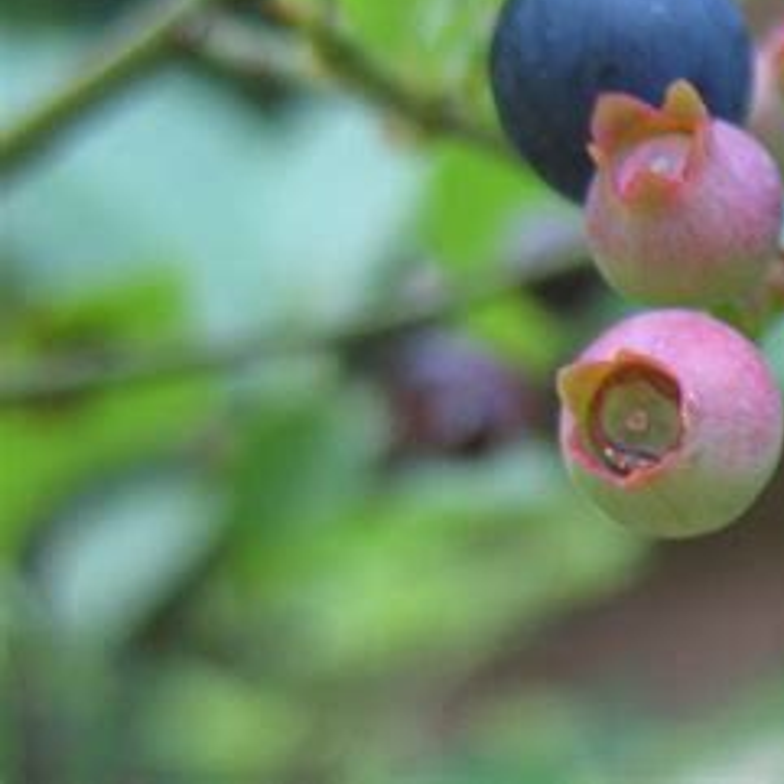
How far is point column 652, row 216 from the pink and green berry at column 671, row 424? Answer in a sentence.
The pink and green berry at column 671, row 424 lies at a distance from point column 652, row 216 of about 1.2 cm.
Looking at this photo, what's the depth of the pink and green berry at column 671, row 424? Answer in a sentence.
The distance between the lens and the pink and green berry at column 671, row 424 is 15.4 cm.
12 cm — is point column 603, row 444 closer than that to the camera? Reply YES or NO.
NO
